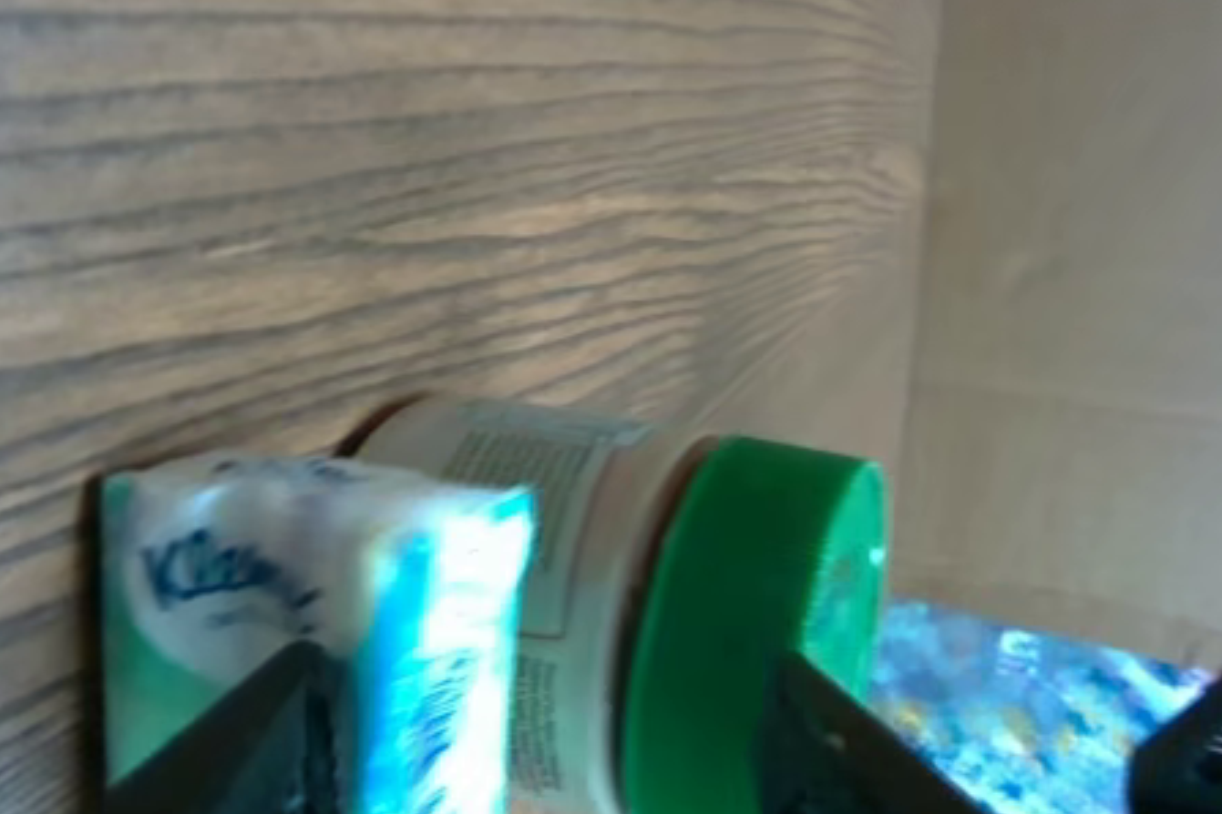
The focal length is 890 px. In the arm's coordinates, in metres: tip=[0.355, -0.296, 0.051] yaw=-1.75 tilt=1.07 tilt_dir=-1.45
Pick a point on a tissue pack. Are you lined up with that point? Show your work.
Tissue pack: pixel (354, 621)
Spot straight below the gripper: (469, 667)
Gap right in the image ≈ -0.012 m
Gap up in the image ≈ 0.010 m
Image right, in the arm's axes = (cos(yaw), sin(yaw)) = (cos(-1.75), sin(-1.75)) = (-0.178, -0.984)
Image up, in the arm's axes = (-sin(yaw), cos(yaw)) = (0.984, -0.178)
Move = gap right × image right + gap up × image up = -0.012 × (-0.178, -0.984) + 0.010 × (0.984, -0.178) = (0.012, 0.010) m
Target = tip + move = (0.355, -0.296) + (0.012, 0.010) = (0.367, -0.286) m
Length of the move = √(0.012² + 0.010²) = 0.016 m
Lined up (within 0.02 m)? 0.016 < 0.02, so yes
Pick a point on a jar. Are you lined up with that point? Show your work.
Jar: pixel (723, 635)
Spot straight below the gripper: (469, 667)
Gap right in the image ≈ 0.029 m
Gap up in the image ≈ -0.004 m
Image right, in the arm's axes = (cos(yaw), sin(yaw)) = (cos(-1.75), sin(-1.75)) = (-0.178, -0.984)
Image up, in the arm's axes = (-sin(yaw), cos(yaw)) = (0.984, -0.178)
Move = gap right × image right + gap up × image up = 0.029 × (-0.178, -0.984) + (-0.004) × (0.984, -0.178) = (-0.009, -0.028) m
Target = tip + move = (0.355, -0.296) + (-0.009, -0.028) = (0.346, -0.324) m
Length of the move = √((-0.009)² + (-0.028)²) = 0.029 m
Lined up (within 0.02 m)? 0.029 ≥ 0.02, so no
